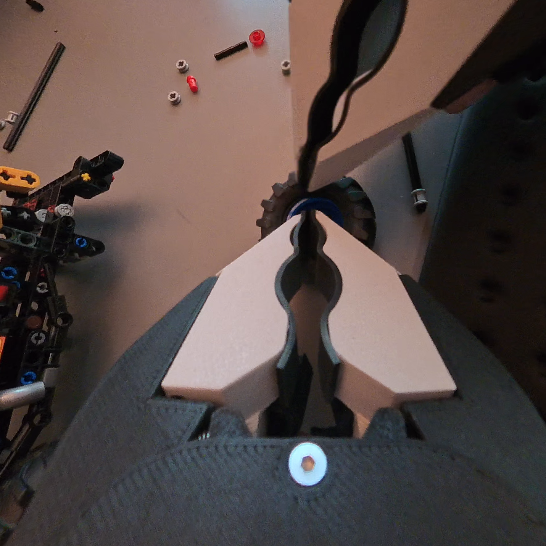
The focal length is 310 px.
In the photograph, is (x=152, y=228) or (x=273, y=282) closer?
(x=273, y=282)

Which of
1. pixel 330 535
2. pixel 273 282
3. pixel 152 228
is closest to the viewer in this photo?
pixel 330 535

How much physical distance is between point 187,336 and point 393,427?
0.051 m

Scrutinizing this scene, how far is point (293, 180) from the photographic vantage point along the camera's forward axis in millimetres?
145

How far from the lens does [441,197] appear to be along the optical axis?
5.33 inches

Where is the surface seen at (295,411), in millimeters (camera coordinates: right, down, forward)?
(12, 64, 147)

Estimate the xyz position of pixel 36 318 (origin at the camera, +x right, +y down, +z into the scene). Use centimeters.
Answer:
(-10.5, 2.0, 15.6)

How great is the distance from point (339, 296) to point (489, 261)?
0.077 metres

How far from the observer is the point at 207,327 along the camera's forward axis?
0.269 ft

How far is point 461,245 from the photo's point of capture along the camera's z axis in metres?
0.122

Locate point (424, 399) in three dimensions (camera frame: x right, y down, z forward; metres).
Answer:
(0.031, 0.026, 0.062)

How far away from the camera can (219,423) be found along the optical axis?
0.062 metres

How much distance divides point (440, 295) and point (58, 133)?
27.1 cm

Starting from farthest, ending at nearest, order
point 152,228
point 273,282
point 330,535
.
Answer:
point 152,228, point 273,282, point 330,535

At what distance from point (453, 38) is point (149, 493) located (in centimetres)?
11.4

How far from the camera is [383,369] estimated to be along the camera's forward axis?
0.220ft

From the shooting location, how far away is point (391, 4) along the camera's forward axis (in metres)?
0.100

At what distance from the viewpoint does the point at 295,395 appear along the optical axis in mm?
148

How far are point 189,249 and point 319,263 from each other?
0.330 ft

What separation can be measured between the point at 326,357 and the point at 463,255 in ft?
0.282

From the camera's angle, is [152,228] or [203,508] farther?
[152,228]

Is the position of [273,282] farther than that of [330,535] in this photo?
Yes

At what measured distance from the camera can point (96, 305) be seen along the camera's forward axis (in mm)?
192
